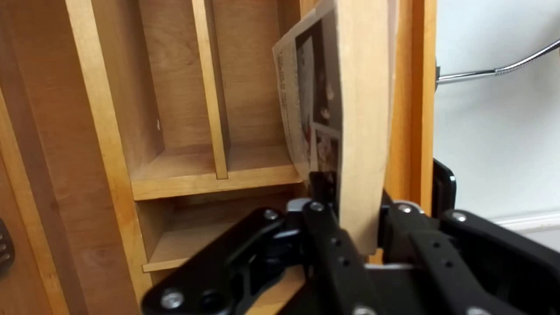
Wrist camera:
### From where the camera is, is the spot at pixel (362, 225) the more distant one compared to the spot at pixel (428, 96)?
No

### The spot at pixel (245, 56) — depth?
390 mm

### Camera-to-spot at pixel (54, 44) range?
354 mm

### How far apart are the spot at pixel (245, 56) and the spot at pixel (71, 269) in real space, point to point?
350 mm

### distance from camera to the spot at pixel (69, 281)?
406 mm

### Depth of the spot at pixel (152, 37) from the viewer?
370 mm

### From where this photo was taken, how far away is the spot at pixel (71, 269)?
412 mm

